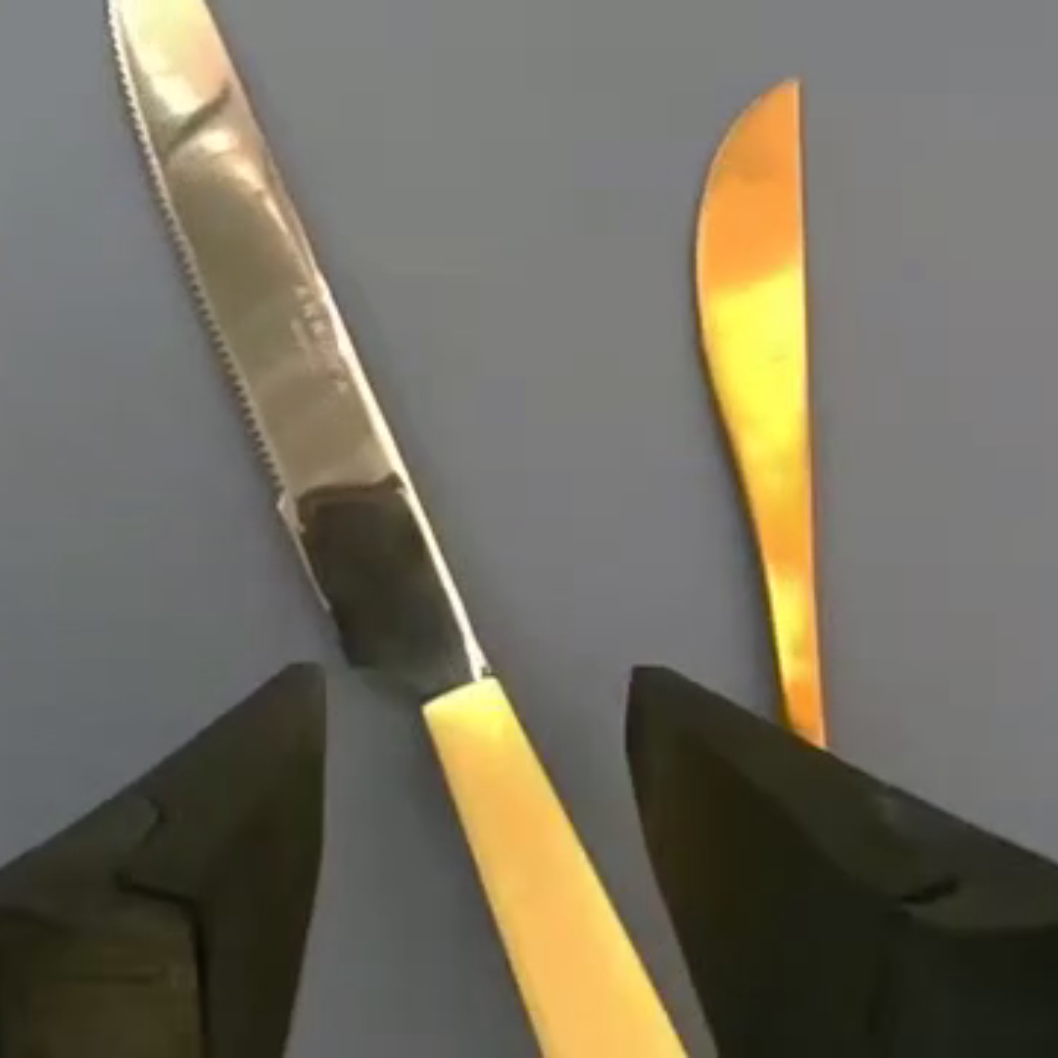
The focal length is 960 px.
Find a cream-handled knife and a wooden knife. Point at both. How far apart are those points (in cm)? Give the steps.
Cream-handled knife: pixel (324, 442), depth ≈ 11.6 cm
Wooden knife: pixel (759, 383), depth ≈ 12.5 cm
Difference across the image ≈ 5.7 cm
Depth difference = 12.5 - 11.6 = 0.9 cm
Total distance = sqrt(difference across the image^2 + depth difference^2) = sqrt(5.7^2 + 0.9^2) = 5.8 cm
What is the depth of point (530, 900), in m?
0.115
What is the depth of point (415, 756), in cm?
11.9
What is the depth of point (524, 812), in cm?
11.5
